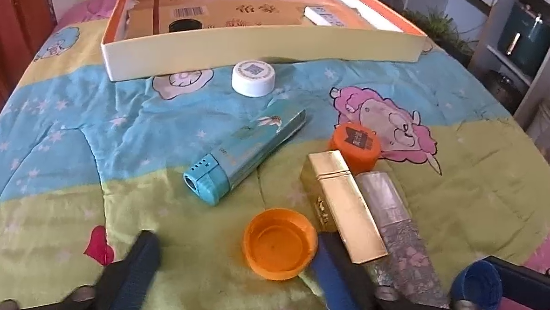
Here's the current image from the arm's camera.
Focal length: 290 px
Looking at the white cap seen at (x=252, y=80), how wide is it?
It measures about 0.029 m.

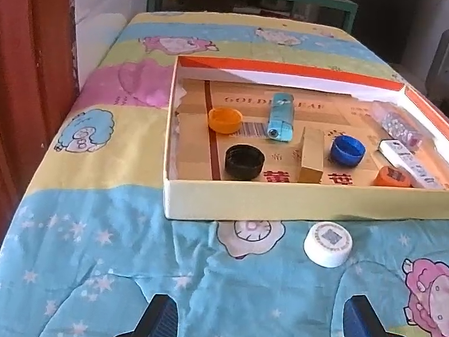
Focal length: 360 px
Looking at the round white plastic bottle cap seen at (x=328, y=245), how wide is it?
It measures about 0.030 m.

